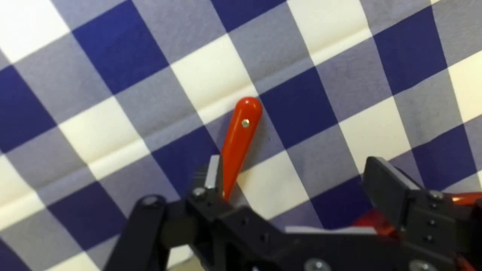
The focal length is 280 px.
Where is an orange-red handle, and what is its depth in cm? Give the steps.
Location: (248, 109)
Opposite edges: (224, 143), (247, 151)
Size in pixels = √((247 − 224)² + (151 − 143)²) = 24 px
True size ≈ 1.6 cm
Distance = focal length × true size ÷ size in pixels = 280 × 1.6 ÷ 24 = 18.7 cm
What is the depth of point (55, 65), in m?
0.165
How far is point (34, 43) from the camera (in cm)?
16.1
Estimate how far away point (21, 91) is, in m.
0.168
